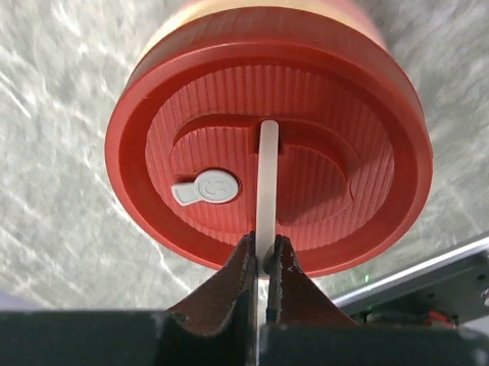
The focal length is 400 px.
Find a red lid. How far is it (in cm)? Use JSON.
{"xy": [236, 69], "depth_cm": 11.1}
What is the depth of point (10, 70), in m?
0.204
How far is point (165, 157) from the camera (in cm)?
14.2
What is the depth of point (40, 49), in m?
0.195
